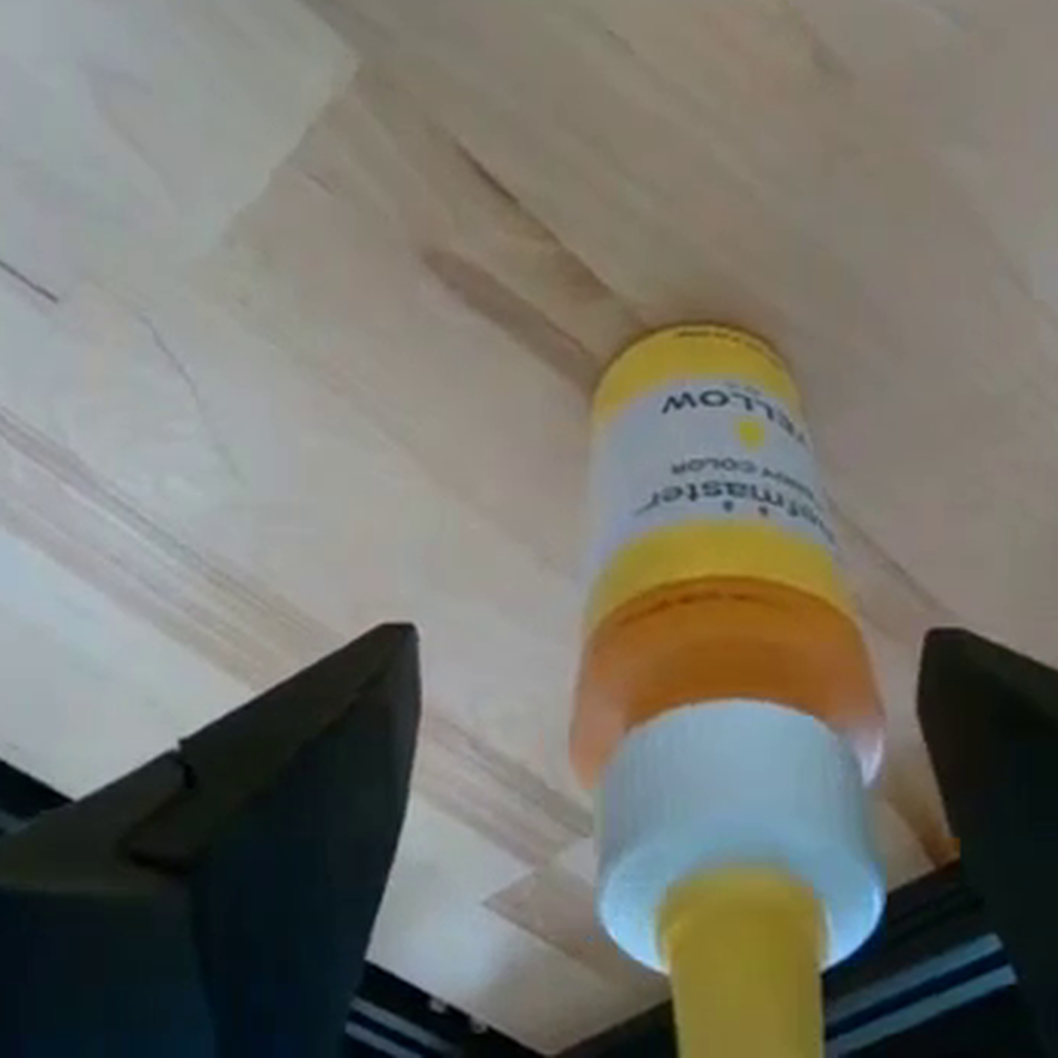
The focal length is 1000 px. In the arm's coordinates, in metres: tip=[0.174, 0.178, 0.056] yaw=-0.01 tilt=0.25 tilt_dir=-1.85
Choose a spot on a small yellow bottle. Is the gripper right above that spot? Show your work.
Small yellow bottle: pixel (707, 619)
Where the gripper would land: (684, 672)
Error right in the image ≈ 0.002 m
Error up in the image ≈ 0.009 m
Image right, in the arm's axes = (cos(yaw), sin(yaw)) = (cos(-0.01), sin(-0.01)) = (1.000, -0.010)
Image up, in the arm's axes = (-sin(yaw), cos(yaw)) = (0.010, 1.000)
Move = error right × image right + error up × image up = 0.002 × (1.000, -0.010) + 0.009 × (0.010, 1.000) = (0.002, 0.009) m
Target = tip + move = (0.174, 0.178) + (0.002, 0.009) = (0.176, 0.187) m
Length of the move = √(0.002² + 0.009²) = 0.009 m
Lined up (within 0.02 m)? 0.009 < 0.02, so yes
